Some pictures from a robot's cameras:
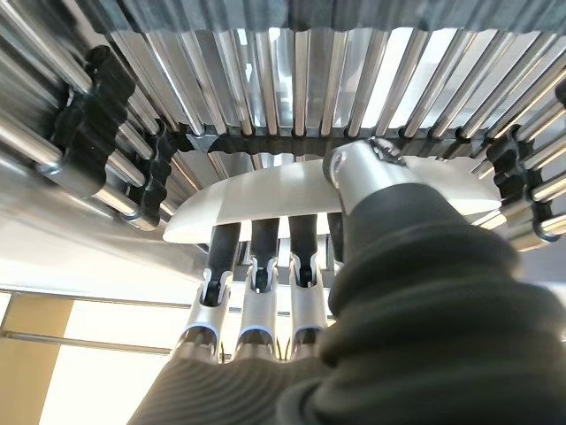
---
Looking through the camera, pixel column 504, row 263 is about 0.06 meters away.
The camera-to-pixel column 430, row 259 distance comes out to 0.06 meters.
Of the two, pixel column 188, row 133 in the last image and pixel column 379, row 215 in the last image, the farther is pixel column 188, row 133 in the last image.
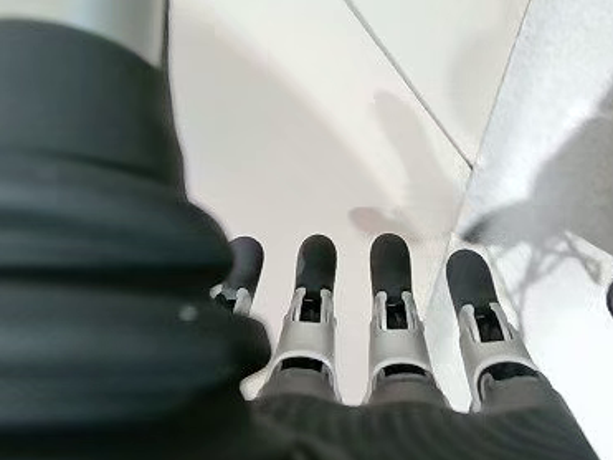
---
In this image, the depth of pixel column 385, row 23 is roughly 0.29 meters.
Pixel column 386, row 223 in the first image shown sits 0.07 meters from the camera.
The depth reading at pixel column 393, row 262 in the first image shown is 0.06 meters.
